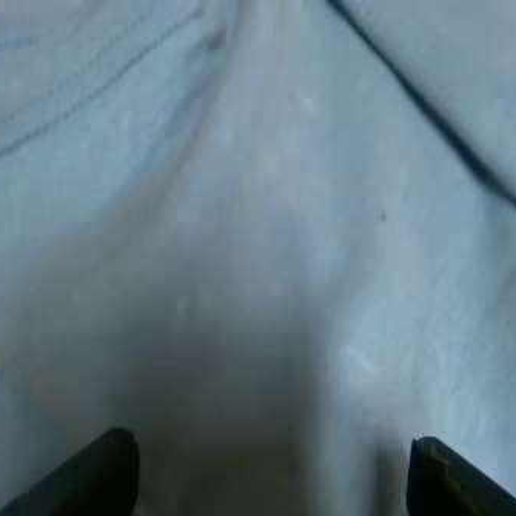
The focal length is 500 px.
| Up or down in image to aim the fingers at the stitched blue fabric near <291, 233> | up |
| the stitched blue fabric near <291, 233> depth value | 14 cm |
